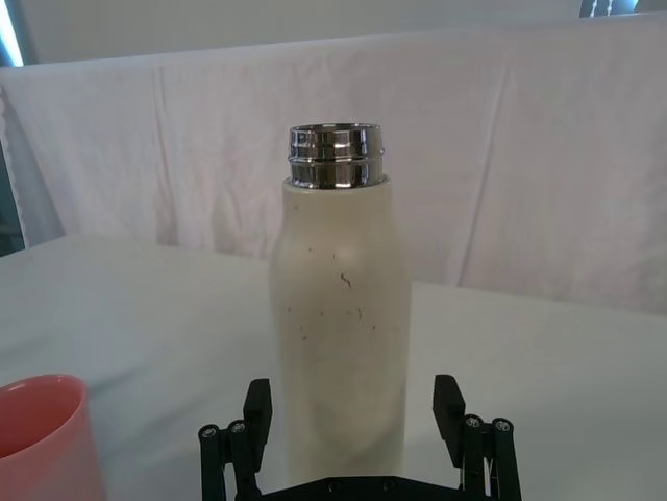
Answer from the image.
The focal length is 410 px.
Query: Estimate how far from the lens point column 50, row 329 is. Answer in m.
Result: 0.459
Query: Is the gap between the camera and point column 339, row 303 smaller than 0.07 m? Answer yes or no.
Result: No
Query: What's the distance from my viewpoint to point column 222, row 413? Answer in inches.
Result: 13.0
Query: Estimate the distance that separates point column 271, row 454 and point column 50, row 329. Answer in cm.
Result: 33.0
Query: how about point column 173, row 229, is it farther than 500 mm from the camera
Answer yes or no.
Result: Yes
